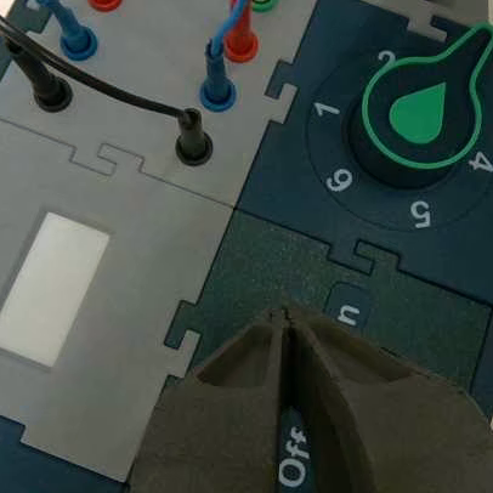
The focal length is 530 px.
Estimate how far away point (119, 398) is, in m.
0.175
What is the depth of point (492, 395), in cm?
18.2
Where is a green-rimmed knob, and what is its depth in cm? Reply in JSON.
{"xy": [414, 134], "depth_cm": 17.8}
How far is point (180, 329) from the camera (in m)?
0.181
